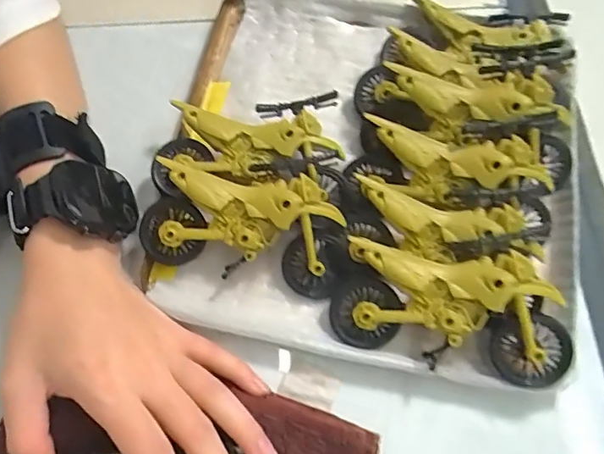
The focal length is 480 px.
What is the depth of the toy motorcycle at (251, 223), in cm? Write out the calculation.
Edges: (173, 183), (342, 214)
Physical span ~ 9.8 cm
Apparent span = sqrt((342 - 173)**2 + (214 - 183)**2) = 172 px
Depth = focal length * physical span / apparent span = 480 * 9.8 / 172 = 27.3 cm
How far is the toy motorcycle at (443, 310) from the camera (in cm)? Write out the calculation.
Edges: (331, 296), (573, 355)
Physical span ~ 13.2 cm
Apparent span = sqrt((573 - 331)**2 + (355 - 296)**2) = 249 px
Depth = focal length * physical span / apparent span = 480 * 13.2 / 249 = 25.4 cm
